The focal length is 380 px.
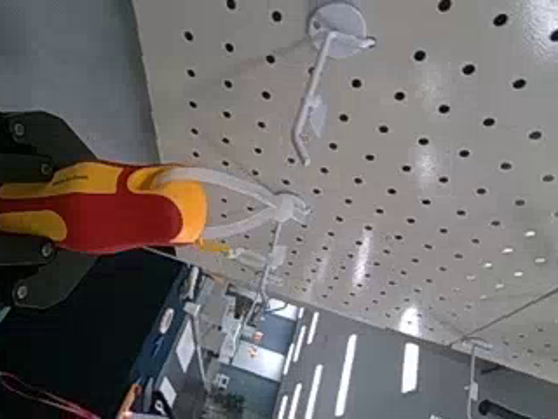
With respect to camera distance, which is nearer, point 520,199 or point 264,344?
point 520,199

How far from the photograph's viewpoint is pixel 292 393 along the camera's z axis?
11.357ft

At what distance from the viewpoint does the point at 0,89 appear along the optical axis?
0.397m

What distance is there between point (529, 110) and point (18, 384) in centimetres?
166.0

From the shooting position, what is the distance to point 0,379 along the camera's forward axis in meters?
1.292

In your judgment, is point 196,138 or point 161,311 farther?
point 161,311

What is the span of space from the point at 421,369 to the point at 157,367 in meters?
2.353

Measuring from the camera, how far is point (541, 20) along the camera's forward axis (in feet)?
0.629

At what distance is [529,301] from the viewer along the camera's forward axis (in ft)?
1.267

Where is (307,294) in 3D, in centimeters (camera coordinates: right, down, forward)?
(3.9, 11.6, 51.9)

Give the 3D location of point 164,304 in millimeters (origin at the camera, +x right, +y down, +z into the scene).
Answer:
(-493, 411, 1606)

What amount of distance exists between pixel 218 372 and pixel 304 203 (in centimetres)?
398.7

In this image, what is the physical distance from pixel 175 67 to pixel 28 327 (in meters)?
1.566

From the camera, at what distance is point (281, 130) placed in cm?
29.5

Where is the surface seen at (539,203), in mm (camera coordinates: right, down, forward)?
(190, -4, 283)

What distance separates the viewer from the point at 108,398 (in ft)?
4.308

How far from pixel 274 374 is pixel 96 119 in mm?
3679

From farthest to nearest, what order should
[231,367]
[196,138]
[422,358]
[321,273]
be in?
[231,367] → [422,358] → [321,273] → [196,138]

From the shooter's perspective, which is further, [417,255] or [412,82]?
[417,255]

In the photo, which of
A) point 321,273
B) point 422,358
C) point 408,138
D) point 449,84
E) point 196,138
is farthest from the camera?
point 422,358

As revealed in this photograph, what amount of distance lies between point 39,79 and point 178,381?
13.802 ft

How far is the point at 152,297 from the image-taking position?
1596 mm

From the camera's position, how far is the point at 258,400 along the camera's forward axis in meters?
3.551
